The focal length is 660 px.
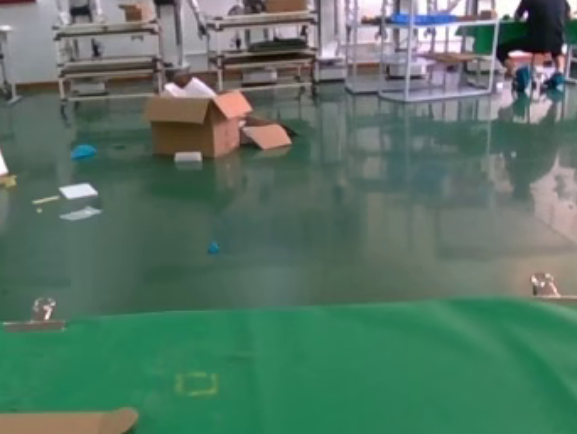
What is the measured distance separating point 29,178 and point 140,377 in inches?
150.99

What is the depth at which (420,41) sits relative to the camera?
6.651 meters

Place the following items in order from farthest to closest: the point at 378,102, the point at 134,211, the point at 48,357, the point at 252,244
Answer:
the point at 378,102, the point at 134,211, the point at 252,244, the point at 48,357

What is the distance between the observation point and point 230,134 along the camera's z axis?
4.301 meters

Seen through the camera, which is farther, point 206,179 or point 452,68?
point 452,68

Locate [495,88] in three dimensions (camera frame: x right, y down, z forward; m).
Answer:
(2.007, -1.263, 6.731)

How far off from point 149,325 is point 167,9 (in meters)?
6.254

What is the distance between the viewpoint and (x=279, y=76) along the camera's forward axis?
6802 millimetres

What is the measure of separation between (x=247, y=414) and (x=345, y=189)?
132.04 inches

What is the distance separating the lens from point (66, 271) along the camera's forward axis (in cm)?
280.0

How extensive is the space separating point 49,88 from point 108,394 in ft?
22.071

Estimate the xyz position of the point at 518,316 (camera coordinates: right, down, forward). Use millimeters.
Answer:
(247, 108, 752)

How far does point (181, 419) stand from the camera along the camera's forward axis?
1.881 ft

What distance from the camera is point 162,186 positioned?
3940 millimetres

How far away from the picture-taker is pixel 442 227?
11.069 ft

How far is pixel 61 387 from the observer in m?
0.619

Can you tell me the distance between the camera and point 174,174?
164.41 inches

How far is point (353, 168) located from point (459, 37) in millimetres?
2746

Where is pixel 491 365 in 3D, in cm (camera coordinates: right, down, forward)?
(19.2, 14.2, 66.1)

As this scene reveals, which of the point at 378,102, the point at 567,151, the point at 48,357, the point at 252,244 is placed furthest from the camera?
the point at 378,102

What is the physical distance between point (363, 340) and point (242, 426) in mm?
190

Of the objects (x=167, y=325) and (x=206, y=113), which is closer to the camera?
(x=167, y=325)
